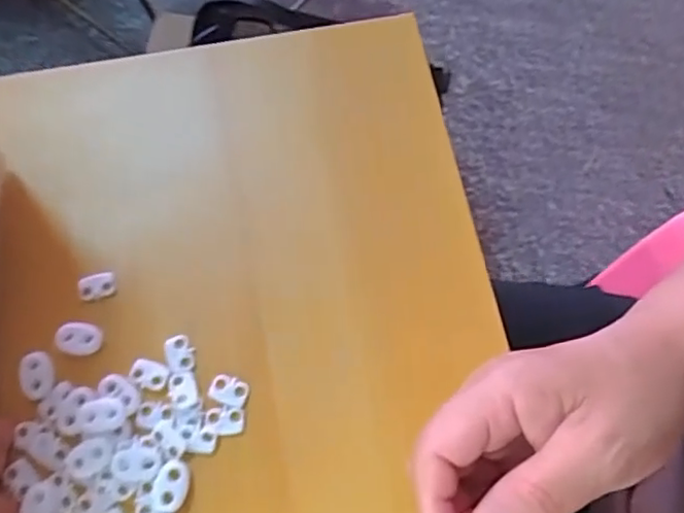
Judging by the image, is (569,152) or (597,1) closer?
(569,152)

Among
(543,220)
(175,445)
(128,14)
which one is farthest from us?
(128,14)

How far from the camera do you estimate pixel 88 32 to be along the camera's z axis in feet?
3.383

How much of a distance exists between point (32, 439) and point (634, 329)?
272 millimetres

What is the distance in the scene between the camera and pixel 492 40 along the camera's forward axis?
103.7cm

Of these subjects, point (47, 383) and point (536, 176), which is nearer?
point (47, 383)

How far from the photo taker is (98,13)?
1.036m

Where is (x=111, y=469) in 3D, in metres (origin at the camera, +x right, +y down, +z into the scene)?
(-0.105, 0.097, 0.290)

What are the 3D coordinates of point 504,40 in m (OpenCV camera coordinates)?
(0.265, -0.352, 1.038)

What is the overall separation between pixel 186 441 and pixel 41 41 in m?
0.979

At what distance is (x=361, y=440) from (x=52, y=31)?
0.982 meters

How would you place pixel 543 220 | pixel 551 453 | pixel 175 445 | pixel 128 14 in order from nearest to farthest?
pixel 551 453
pixel 175 445
pixel 543 220
pixel 128 14

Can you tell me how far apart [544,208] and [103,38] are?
753mm

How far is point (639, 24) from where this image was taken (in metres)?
1.056

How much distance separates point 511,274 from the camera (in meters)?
0.901

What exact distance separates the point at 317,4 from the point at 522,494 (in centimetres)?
99.0

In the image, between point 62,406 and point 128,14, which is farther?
point 128,14

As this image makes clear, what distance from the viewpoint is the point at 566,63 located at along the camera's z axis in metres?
1.034

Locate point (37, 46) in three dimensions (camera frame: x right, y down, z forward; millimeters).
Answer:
(-509, -350, 1062)

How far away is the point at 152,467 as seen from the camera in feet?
0.964

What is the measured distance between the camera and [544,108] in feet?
3.242

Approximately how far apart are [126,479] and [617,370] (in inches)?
8.50

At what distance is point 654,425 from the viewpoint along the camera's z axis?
8.87 inches
